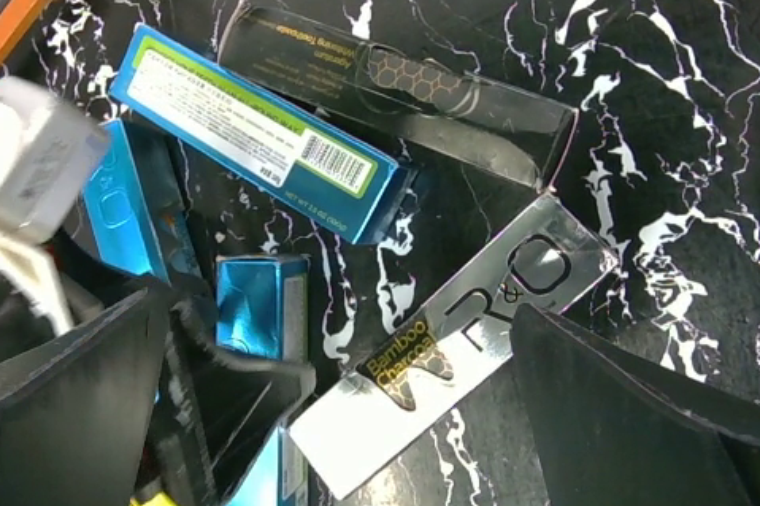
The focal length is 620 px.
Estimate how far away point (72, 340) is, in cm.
11.7
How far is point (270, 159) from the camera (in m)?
0.339
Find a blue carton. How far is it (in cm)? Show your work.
Location: (299, 159)
Endpoints: (236, 174), (278, 97)
Size in pixels = sqrt((278 - 236)^2 + (174 - 97)^2) = 88 px
Actual size: about 4.8 cm
Distance = focal length * actual size / size in pixels = 620 * 4.8 / 88 = 33.8 cm
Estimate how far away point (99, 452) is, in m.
0.112
